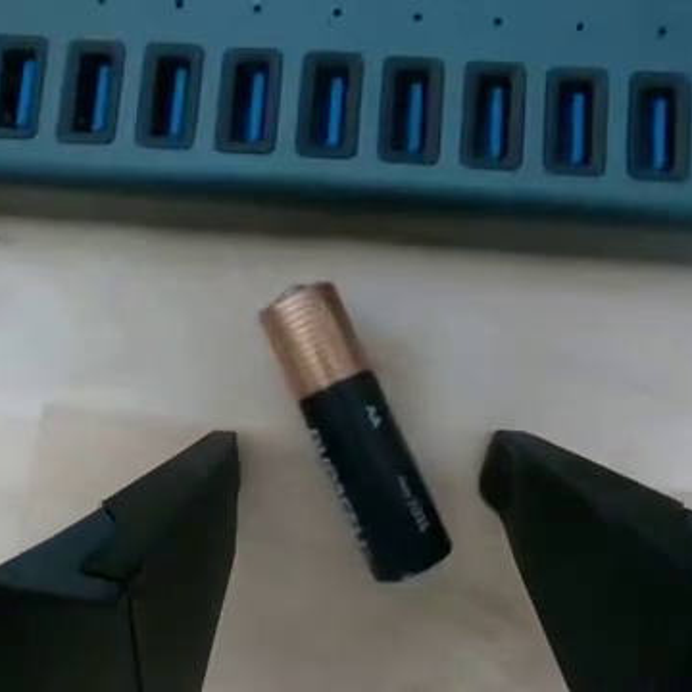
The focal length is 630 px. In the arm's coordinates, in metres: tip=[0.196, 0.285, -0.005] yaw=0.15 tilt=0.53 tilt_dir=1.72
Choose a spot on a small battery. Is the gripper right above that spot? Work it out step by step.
Small battery: pixel (306, 320)
Where the gripper would land: (363, 460)
Offset right in the image ≈ -0.010 m
Offset up in the image ≈ 0.022 m
Image right, in the arm's axes = (cos(yaw), sin(yaw)) = (cos(0.15), sin(0.15)) = (0.989, 0.149)
Image up, in the arm's axes = (-sin(yaw), cos(yaw)) = (-0.149, 0.989)
Move = offset right * image right + offset up * image up = -0.010 * (0.989, 0.149) + 0.022 * (-0.149, 0.989) = (-0.013, 0.020) m
Goal = tip + move = (0.196, 0.285) + (-0.013, 0.020) = (0.183, 0.305) m
Distance to move = sqrt((-0.013)^2 + 0.020^2) = 0.024 m
Lined up (within 0.02 m)? 0.024 >= 0.02, so no
